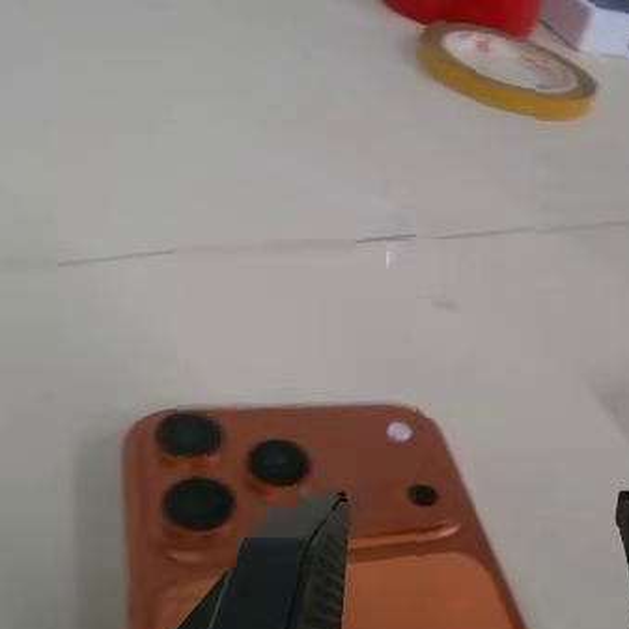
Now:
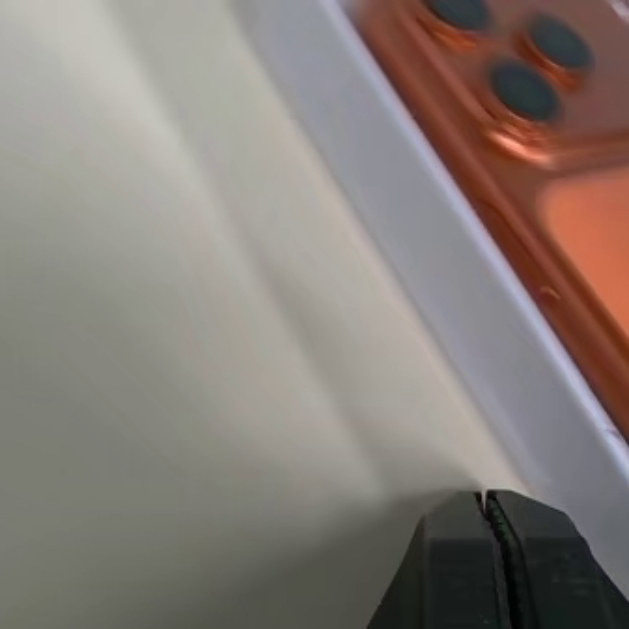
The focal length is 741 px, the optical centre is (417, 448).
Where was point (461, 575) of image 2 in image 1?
on the gripper
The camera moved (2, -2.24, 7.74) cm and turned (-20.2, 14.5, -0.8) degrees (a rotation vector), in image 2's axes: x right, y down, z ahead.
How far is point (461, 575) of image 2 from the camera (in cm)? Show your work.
In image 1: it moves with the camera, so can't triangulate
Estimated depth ≈ 7.1 cm
